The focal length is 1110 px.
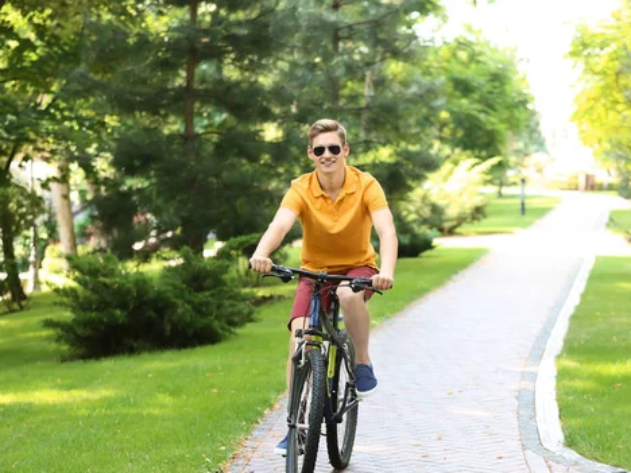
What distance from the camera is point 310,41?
2321 centimetres

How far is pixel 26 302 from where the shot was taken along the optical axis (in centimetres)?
2539

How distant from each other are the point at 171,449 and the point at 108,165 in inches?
474

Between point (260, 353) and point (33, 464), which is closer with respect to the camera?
point (33, 464)

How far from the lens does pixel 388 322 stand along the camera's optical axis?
1613cm

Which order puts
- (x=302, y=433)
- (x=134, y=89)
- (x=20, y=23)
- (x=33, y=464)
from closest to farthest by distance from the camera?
(x=302, y=433)
(x=33, y=464)
(x=134, y=89)
(x=20, y=23)

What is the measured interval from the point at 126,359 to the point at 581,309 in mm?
7606

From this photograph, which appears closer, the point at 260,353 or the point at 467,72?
the point at 260,353

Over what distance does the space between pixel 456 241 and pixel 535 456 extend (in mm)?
32951

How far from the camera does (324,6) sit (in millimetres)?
25752

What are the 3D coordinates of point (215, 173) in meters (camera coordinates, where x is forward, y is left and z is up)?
(18.78, 1.70, 1.07)

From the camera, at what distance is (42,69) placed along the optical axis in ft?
68.9

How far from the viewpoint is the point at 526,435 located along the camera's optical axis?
27.0 ft

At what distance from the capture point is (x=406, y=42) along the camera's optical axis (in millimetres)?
26313

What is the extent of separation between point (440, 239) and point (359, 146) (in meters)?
18.6

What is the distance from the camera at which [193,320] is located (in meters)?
14.8

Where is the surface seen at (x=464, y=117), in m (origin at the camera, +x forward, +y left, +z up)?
(47.84, -6.43, 5.12)

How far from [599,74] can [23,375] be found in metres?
22.4

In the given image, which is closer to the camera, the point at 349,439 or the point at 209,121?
the point at 349,439

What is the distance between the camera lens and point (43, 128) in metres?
17.1

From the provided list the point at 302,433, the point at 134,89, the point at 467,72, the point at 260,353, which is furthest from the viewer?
the point at 467,72

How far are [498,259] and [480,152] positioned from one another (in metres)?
22.3

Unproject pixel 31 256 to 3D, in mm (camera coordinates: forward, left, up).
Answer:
(26464, 6742, -481)
